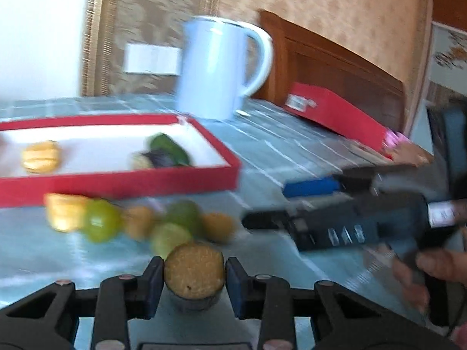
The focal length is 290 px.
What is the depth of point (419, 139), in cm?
246.2
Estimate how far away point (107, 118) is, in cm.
41.1
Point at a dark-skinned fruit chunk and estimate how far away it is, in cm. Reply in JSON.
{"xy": [194, 277], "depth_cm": 13.0}
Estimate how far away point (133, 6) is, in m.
0.673
